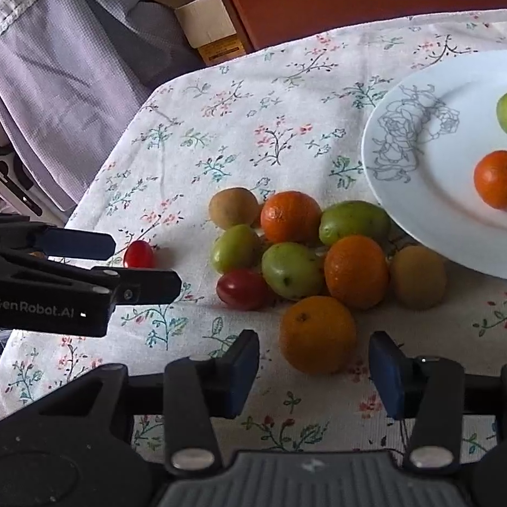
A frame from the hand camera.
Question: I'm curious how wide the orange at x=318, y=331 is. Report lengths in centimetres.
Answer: 3.2

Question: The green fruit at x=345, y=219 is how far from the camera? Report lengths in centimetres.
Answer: 19.8

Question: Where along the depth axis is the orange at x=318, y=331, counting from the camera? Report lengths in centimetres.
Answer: 16.1

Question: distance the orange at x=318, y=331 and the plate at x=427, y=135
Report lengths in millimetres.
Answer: 149

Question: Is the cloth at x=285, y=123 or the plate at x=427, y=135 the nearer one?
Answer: plate

